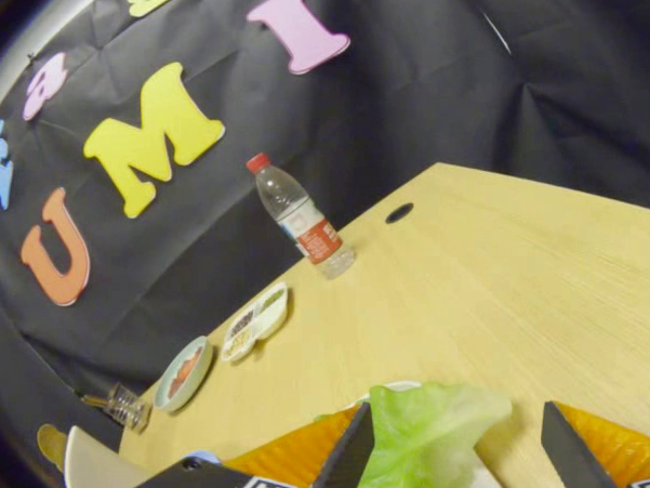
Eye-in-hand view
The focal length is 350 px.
How far away does point (511, 209) sit from the point where this was shot?
1) 9 cm
2) 15 cm
3) 37 cm
4) 23 cm
3)

Need depth of point (513, 451) from the camera.
1) 8 cm
2) 13 cm
2)

what depth is point (318, 212) at
1) 26 cm
2) 77 cm
3) 53 cm
4) 37 cm
3)

In this image, which is closer: point (266, 462) or point (418, 45)?
1) point (266, 462)
2) point (418, 45)
1)

distance from camera to point (530, 471)?
1) 24 cm
2) 5 cm
3) 11 cm
3)

Let me know the depth of point (492, 391).
1) 18 cm
2) 4 cm
3) 8 cm
1)

